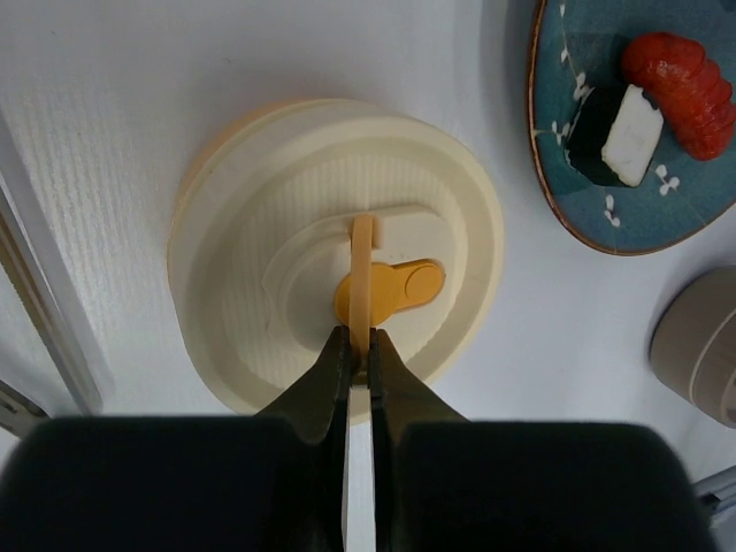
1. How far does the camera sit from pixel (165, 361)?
Its depth is about 204 mm.
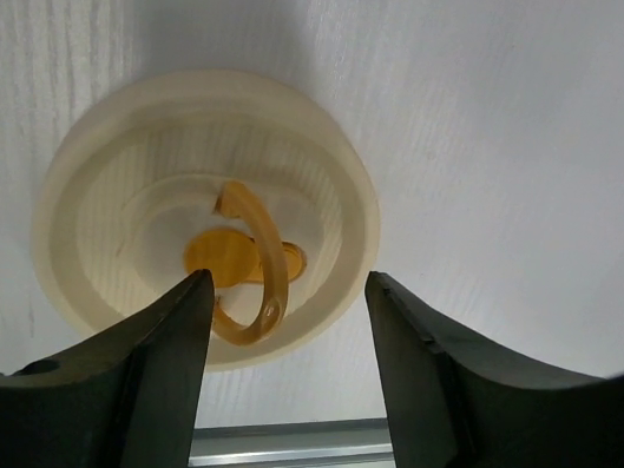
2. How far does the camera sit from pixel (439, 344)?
Its depth is about 90 mm.
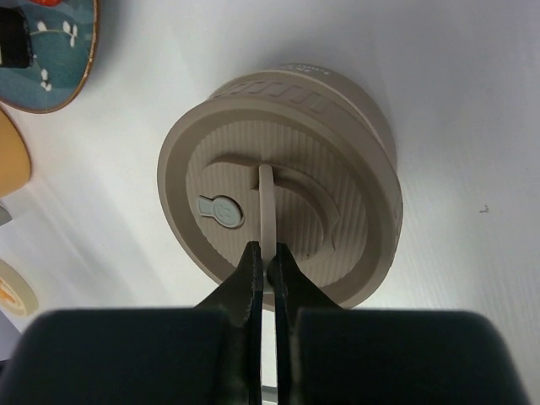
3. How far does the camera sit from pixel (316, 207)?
Its depth is about 134 mm.
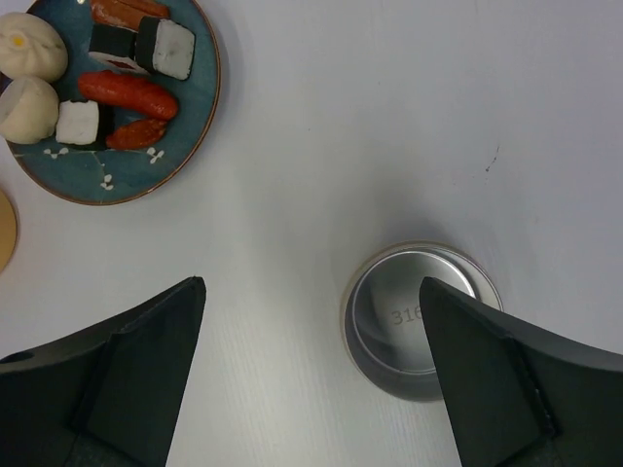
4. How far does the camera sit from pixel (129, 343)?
Its depth is about 91 mm.
